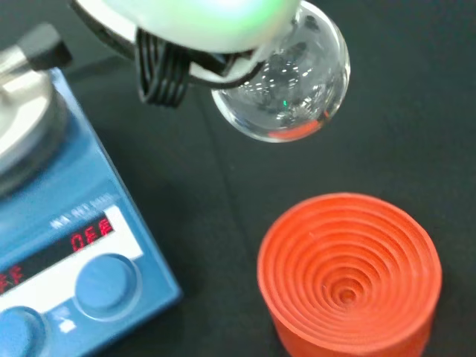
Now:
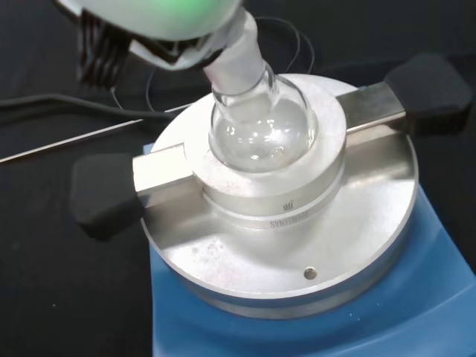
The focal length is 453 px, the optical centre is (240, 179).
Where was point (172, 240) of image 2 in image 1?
out of view
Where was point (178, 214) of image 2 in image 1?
out of view
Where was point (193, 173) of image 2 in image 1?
out of view
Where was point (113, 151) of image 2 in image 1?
out of view
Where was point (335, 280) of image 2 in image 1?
out of view
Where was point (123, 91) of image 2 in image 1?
out of view
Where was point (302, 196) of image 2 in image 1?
out of view
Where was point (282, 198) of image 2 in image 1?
out of view
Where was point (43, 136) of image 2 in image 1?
out of view
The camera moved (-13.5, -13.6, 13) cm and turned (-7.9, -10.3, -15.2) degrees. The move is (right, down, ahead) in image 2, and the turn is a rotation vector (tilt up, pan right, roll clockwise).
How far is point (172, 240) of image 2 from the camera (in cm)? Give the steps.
Match in image 1: out of view, so can't triangulate
Estimated depth ≈ 22.0 cm
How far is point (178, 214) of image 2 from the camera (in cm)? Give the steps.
Match in image 1: out of view, so can't triangulate
Estimated depth ≈ 22.8 cm
